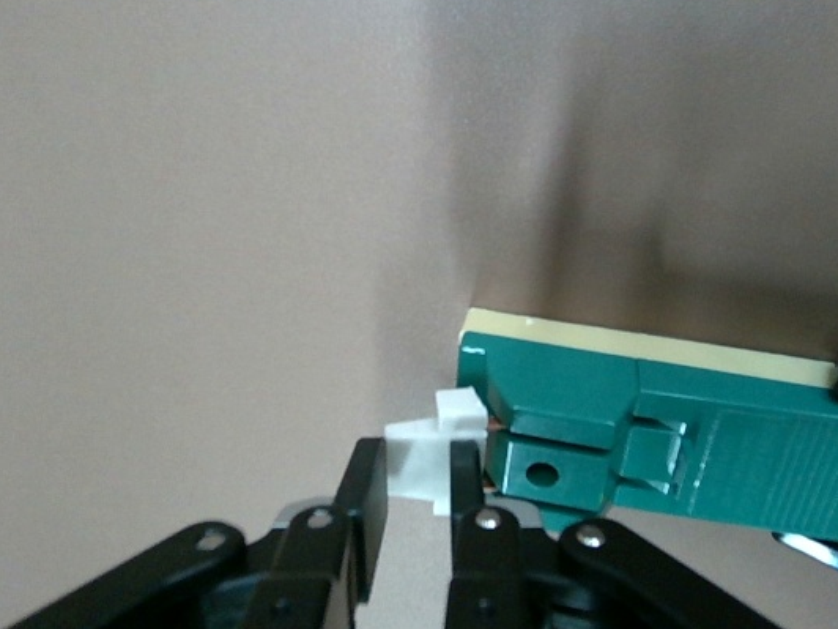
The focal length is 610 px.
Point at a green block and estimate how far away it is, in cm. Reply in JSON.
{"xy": [605, 428], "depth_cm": 15.0}
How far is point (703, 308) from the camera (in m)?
0.181
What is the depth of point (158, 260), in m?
0.211
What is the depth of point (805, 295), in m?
0.173
